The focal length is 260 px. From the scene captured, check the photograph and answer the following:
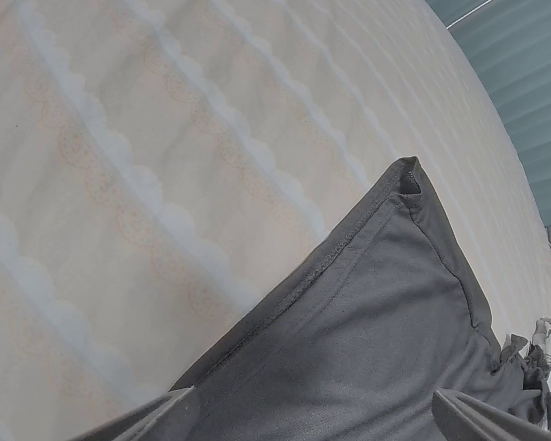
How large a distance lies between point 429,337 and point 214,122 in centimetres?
26.6

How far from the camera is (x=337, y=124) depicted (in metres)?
0.23

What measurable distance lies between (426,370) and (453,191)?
0.26 m

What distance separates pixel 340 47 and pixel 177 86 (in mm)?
212

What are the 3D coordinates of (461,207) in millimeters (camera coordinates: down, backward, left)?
(-29, -326, -275)

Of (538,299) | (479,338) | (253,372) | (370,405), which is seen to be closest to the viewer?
(253,372)

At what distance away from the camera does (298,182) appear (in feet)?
0.62

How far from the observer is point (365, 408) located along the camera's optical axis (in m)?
0.15

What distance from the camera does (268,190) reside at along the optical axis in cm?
17.7

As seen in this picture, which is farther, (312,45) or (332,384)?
(312,45)

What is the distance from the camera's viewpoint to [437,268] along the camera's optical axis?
23.7cm

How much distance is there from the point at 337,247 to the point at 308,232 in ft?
0.09

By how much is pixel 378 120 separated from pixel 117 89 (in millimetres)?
245

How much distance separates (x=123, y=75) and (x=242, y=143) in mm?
93

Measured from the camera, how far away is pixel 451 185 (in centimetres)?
32.4

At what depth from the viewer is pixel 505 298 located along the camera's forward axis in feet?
1.16

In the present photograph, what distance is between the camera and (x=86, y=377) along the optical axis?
9.7cm

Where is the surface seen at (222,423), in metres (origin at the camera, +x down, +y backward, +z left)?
(0.106, -0.111, 0.032)

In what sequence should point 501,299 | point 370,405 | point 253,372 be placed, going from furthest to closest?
point 501,299
point 370,405
point 253,372

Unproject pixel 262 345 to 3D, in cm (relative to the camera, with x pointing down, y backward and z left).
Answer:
(7.1, -13.7, 0.9)

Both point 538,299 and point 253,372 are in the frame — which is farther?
point 538,299

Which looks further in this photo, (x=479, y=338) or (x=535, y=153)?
(x=535, y=153)

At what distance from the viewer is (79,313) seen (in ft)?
0.35
